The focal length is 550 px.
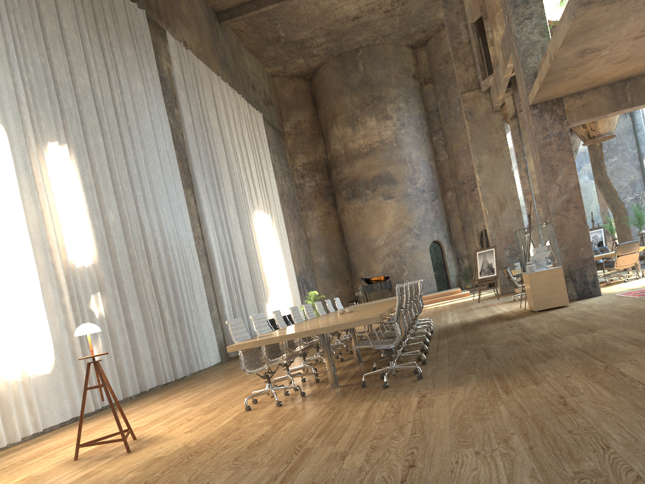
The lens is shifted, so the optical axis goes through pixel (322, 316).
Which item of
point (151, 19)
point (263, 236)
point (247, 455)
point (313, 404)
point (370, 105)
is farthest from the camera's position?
point (370, 105)

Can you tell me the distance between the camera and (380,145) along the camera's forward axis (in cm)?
2448

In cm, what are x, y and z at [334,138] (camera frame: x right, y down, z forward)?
(57, -821, 2555)

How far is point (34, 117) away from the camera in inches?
339

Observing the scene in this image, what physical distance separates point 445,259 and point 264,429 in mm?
21542

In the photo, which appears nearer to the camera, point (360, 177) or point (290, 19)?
point (290, 19)

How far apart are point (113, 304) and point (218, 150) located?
8.05 m

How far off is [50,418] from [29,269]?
213 cm

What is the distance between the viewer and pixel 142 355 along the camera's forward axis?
10101 mm

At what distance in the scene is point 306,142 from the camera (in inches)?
1023

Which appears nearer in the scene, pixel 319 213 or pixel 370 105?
pixel 370 105

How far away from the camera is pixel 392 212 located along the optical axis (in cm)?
2458

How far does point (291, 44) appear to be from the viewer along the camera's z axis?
74.5ft

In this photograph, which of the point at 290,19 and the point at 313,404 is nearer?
the point at 313,404

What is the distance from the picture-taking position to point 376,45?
24.4m

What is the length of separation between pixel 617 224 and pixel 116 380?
15476 mm

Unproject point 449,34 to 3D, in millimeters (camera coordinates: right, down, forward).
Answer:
(4012, -8926, 17496)

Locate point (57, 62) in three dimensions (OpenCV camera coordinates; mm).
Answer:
(-4544, -4369, 9496)

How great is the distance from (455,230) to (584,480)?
24.5 meters

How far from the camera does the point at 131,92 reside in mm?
11785

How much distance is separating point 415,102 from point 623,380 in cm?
2347

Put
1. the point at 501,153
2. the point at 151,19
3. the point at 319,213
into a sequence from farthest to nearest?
the point at 319,213
the point at 501,153
the point at 151,19

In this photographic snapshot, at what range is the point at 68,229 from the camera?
894 cm
